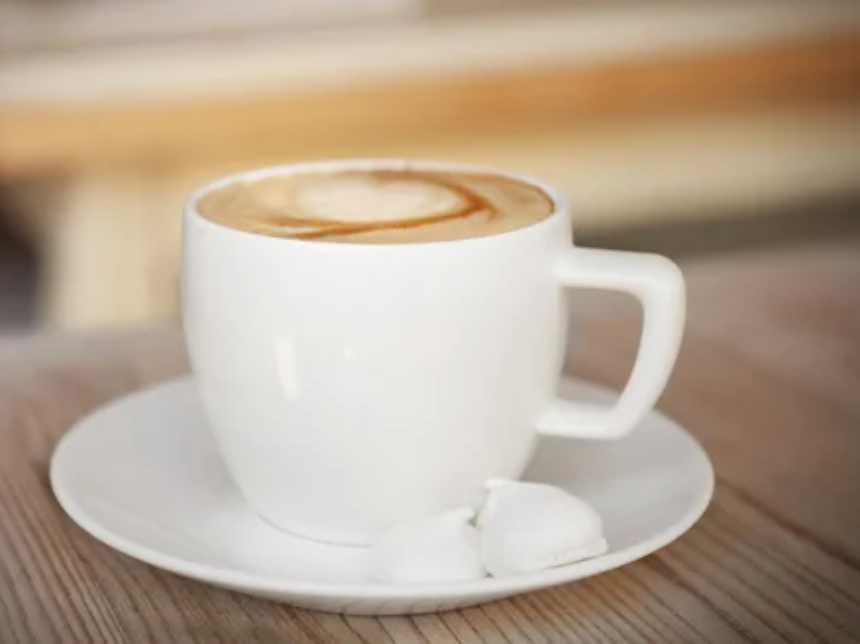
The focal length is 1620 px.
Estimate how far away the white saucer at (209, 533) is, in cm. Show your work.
Edge pixels: (50, 475), (699, 520)
Real span: about 18.9 cm
Span in the image = sqrt((699 - 50)^2 + (520 - 475)^2) = 651 px
Distance from the camera = focal length * real span / span in the image = 1620 * 18.9 / 651 = 47.0 cm
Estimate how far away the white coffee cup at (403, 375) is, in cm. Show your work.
Edge pixels: (182, 325), (684, 325)
Real span: about 14.1 cm
Span in the image = 684 - 182 = 502 px
Distance from the camera = focal length * real span / span in the image = 1620 * 14.1 / 502 = 45.5 cm
